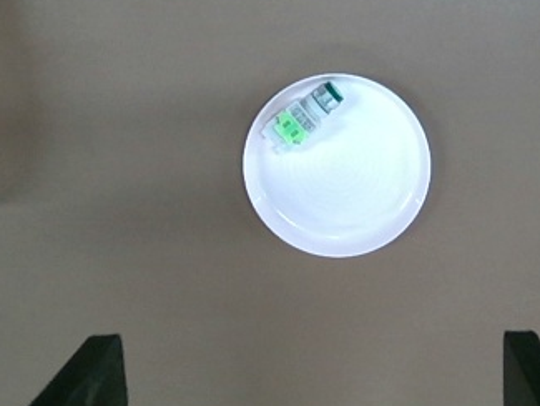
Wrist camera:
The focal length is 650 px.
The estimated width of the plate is eighteen centimetres.
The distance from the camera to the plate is sixty-five centimetres.
